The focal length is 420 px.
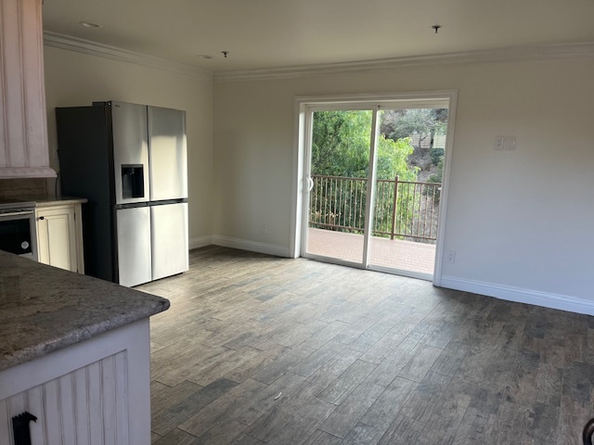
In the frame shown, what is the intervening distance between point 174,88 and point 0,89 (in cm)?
417

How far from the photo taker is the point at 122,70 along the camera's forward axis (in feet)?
14.9

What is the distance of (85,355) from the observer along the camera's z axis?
1086 millimetres

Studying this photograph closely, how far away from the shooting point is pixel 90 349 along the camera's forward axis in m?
1.09

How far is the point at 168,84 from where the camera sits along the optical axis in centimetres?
509

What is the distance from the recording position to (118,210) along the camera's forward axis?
3.80 meters

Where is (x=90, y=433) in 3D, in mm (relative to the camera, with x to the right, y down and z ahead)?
(-562, 574, 1139)

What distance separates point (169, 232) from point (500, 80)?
357 cm

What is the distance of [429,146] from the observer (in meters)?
4.56

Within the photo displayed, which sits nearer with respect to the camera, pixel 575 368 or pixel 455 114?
pixel 575 368

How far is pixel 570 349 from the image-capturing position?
3105 millimetres

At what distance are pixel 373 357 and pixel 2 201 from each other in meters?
3.02

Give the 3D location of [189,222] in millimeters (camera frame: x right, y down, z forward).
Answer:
(-1447, 6, 5652)

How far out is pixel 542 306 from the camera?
3957 mm

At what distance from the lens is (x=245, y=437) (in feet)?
6.73

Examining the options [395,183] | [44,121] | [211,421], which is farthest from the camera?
[395,183]

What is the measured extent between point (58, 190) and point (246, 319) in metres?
2.32

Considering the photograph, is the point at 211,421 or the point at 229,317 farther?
the point at 229,317

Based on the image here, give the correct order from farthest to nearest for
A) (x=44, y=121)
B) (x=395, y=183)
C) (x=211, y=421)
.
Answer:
(x=395, y=183) > (x=211, y=421) > (x=44, y=121)

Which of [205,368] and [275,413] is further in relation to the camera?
[205,368]

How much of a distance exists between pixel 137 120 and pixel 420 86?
284 cm

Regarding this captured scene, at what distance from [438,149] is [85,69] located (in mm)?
3730

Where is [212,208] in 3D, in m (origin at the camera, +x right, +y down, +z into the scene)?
(-1.22, -0.21, 6.01)
